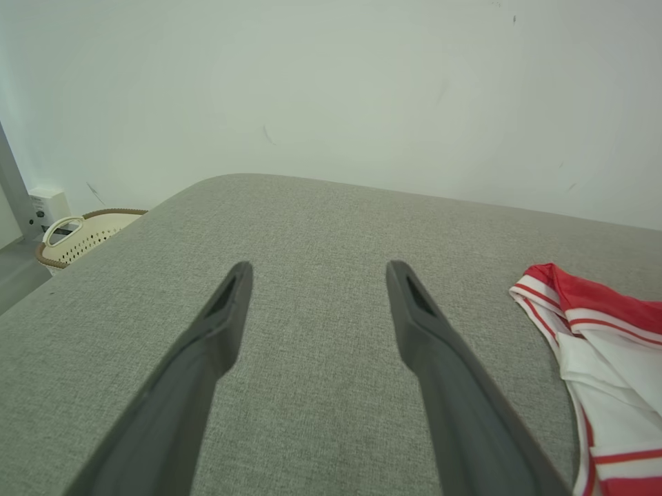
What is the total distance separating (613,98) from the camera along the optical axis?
0.516 meters

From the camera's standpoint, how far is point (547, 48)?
1.639 ft

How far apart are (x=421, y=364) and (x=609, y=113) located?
2.155 ft

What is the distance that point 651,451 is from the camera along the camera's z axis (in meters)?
0.171

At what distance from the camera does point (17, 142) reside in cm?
70.5

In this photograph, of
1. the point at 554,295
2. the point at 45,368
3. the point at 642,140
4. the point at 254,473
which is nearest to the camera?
the point at 254,473

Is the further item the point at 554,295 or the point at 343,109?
the point at 343,109

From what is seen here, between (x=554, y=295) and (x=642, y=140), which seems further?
(x=642, y=140)

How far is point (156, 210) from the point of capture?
39.7 centimetres

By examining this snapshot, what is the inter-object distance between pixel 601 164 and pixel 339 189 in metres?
0.458

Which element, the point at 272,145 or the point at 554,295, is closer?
the point at 554,295

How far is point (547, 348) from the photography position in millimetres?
229

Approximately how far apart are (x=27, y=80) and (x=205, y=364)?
0.906m

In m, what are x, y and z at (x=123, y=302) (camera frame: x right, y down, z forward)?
(-0.159, 0.042, 0.247)

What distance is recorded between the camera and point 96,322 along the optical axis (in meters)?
0.232

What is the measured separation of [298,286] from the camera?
0.266m

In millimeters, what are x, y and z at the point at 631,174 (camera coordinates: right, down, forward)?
(500, -122, 564)

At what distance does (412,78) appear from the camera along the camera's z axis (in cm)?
54.5

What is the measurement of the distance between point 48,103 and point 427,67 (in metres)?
0.761

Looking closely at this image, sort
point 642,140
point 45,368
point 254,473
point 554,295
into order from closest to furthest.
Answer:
1. point 254,473
2. point 45,368
3. point 554,295
4. point 642,140

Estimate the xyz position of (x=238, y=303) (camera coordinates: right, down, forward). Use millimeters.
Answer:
(-26, 15, 91)

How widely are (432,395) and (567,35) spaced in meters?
0.631

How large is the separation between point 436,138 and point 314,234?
36.6 cm
